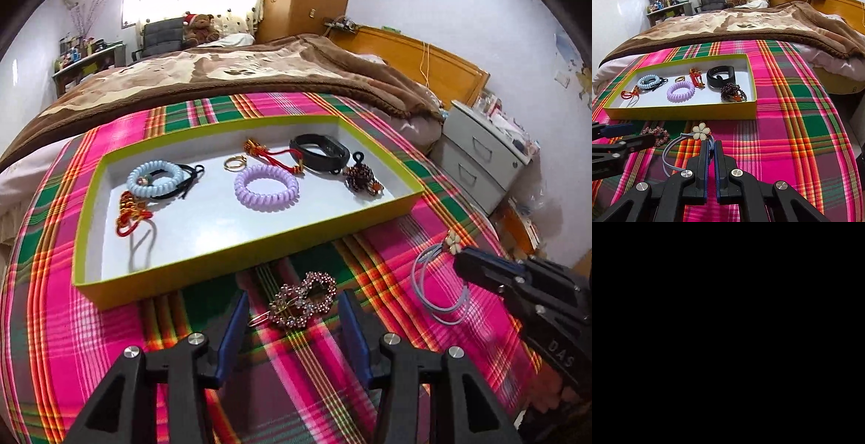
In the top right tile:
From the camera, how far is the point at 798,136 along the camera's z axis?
0.173 metres

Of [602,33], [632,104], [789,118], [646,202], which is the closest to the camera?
[646,202]

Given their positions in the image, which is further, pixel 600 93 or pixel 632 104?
pixel 600 93

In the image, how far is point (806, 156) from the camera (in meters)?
0.151

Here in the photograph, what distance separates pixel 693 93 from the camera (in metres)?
0.244

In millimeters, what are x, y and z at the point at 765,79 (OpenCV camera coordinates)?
(71, -60, 266)

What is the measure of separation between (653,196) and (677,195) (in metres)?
0.016

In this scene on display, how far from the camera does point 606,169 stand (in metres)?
0.079

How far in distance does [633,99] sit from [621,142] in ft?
0.591

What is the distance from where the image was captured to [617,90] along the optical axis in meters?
0.242

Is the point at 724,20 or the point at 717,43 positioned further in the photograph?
the point at 724,20

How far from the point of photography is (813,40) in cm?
48.4

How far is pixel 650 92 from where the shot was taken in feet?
0.875

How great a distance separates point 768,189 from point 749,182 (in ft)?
0.040

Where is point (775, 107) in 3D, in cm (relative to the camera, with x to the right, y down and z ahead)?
(7.2, -0.5, 21.2)

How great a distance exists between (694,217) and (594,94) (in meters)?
1.666

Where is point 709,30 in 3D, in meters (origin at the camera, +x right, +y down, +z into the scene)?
(-0.109, -0.501, 0.787)

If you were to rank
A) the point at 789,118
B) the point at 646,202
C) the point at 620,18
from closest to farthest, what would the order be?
1. the point at 646,202
2. the point at 789,118
3. the point at 620,18

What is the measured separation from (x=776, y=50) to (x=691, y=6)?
2598mm

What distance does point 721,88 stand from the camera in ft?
0.816

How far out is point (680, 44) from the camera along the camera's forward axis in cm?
56.3

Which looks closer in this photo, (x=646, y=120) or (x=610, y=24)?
(x=646, y=120)

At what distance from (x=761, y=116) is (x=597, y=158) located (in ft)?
0.665
